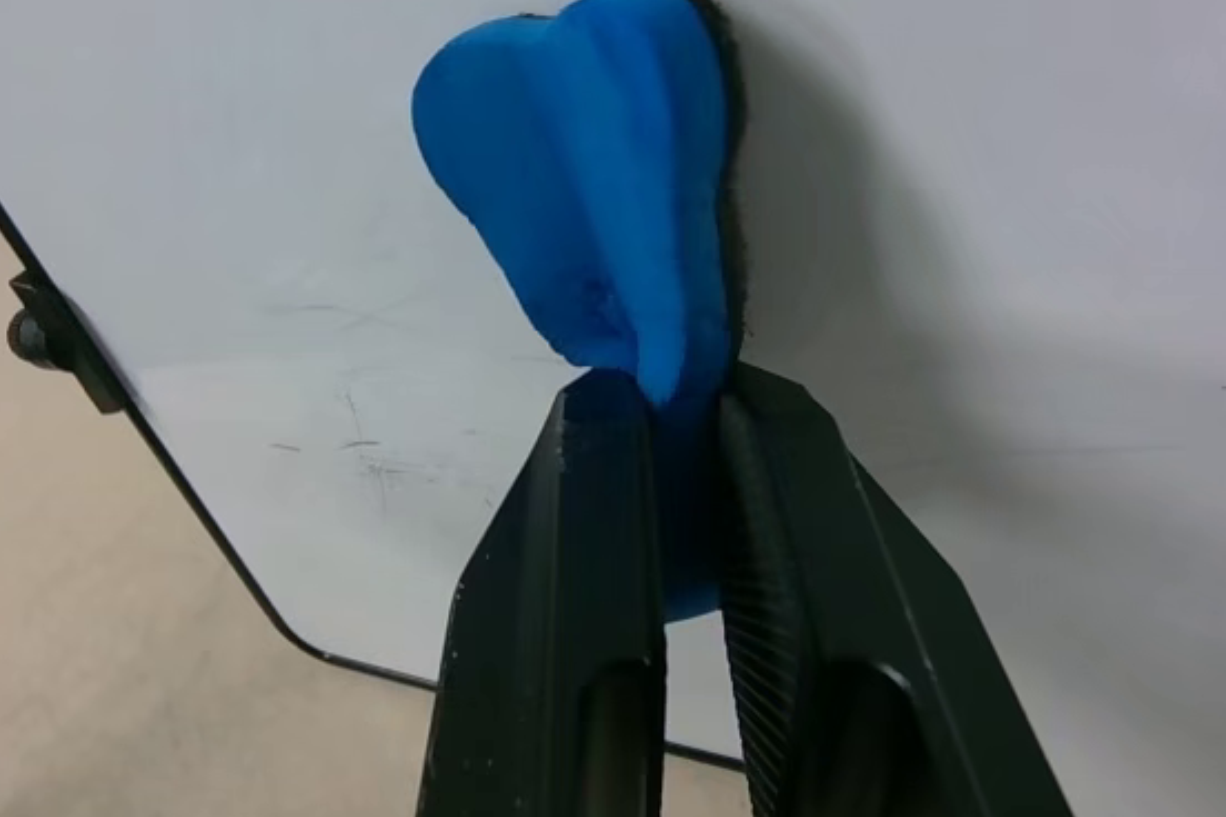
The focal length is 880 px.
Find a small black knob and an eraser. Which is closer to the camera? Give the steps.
Small black knob: pixel (32, 336), depth: about 15.8 cm
Eraser: pixel (594, 196), depth: about 8.6 cm
Depths: 8.6 < 15.8
Answer: eraser
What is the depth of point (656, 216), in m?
0.082
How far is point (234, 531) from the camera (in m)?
0.198
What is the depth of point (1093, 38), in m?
0.073
